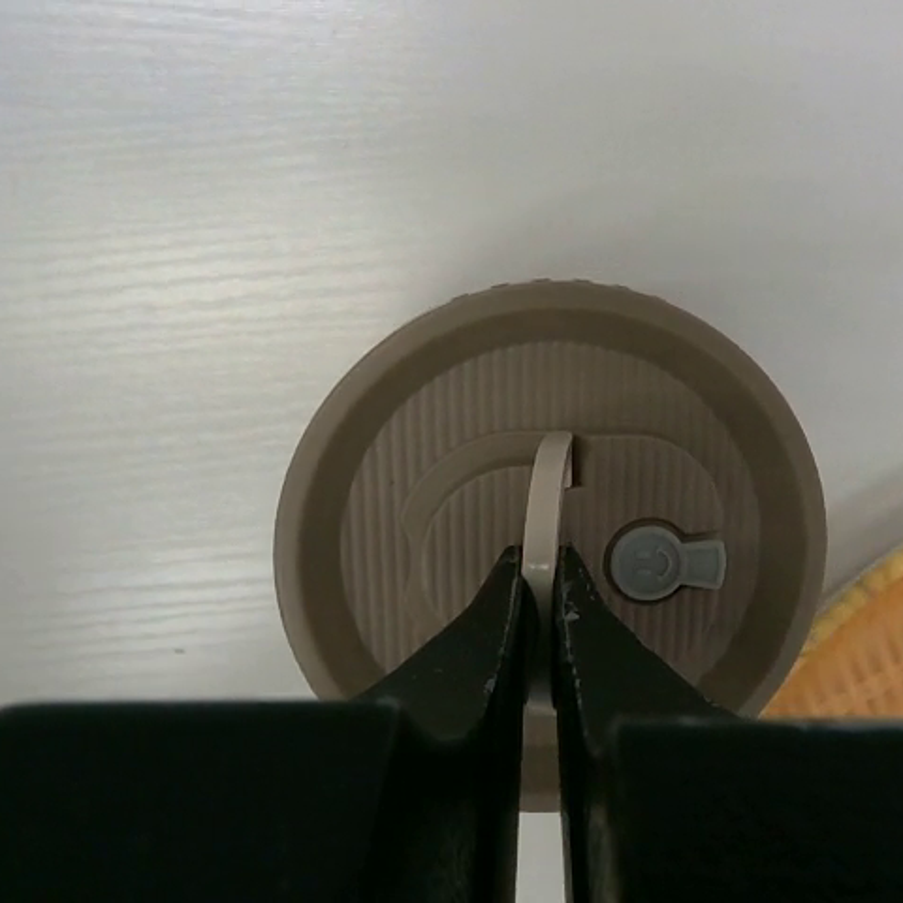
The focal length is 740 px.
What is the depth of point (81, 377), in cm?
18.9
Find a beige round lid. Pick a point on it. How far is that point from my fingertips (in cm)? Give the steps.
Where the fingertips would meet: pixel (540, 558), depth ≈ 14.9 cm
Beige round lid: pixel (405, 488), depth ≈ 15.6 cm
Ahead = object depth - fingertip depth = 15.6 - 14.9 = 0.7 cm
Right of the fingertips ≈ -2.9 cm
Down from the fingertips ≈ -1.4 cm
Distance = √(ahead² + right² + down²) = √(0.7² + (-2.9)² + (-1.4)²) = 3.3 cm
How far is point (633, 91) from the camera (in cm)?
19.2
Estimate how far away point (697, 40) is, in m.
0.191
